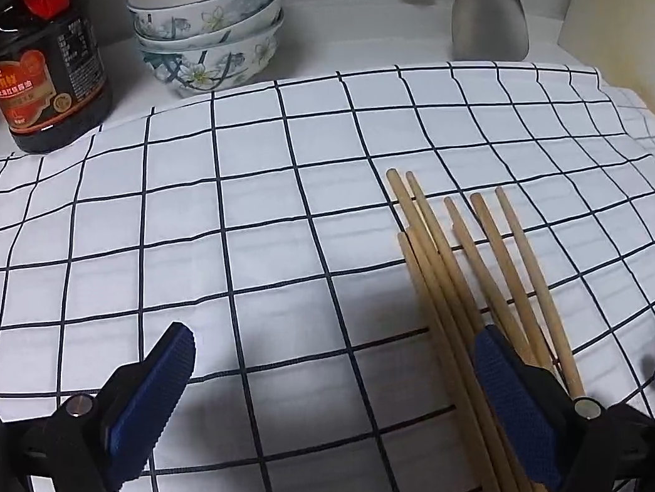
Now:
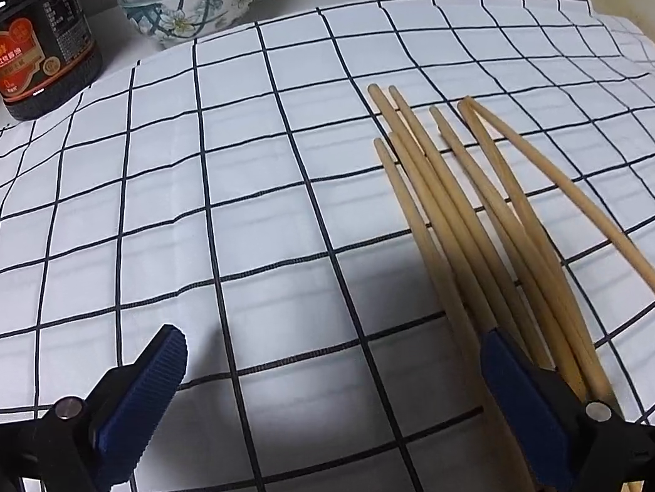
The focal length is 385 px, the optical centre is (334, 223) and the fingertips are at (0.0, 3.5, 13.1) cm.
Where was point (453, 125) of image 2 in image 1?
[465, 219]
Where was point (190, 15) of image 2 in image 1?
[211, 69]
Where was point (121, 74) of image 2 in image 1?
[135, 122]
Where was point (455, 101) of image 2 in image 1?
[468, 191]
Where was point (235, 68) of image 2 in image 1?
[254, 131]
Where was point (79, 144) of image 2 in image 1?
[91, 199]
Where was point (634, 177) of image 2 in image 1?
[625, 272]
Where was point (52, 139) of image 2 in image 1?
[63, 185]
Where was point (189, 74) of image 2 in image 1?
[207, 134]
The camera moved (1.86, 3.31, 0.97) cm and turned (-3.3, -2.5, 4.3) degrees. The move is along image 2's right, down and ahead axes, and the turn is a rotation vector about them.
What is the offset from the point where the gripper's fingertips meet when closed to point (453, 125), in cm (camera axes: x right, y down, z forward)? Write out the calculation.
Match in image 1: (465, 219)
Lens distortion: too large to triangulate
Depth by eye ≈ 20.1 cm
Right of the camera ≈ 6.6 cm
Down from the camera ≈ -5.4 cm
Offset = (right, down, depth) - fingertips = (6.6, -5.4, 20.1) - (0.0, 3.5, 13.1) = (6.6, -8.9, 7.0) cm
Between the fingers? no
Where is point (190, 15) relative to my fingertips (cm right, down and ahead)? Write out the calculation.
Match in image 1: (211, 69)
Lens distortion: too large to triangulate
Depth by eye ≈ 22.9 cm
Right of the camera ≈ -10.1 cm
Down from the camera ≈ -14.6 cm
Offset = (right, down, depth) - fingertips = (-10.1, -14.6, 22.9) - (0.0, 3.5, 13.1) = (-10.1, -18.1, 9.8) cm
Between the fingers? no
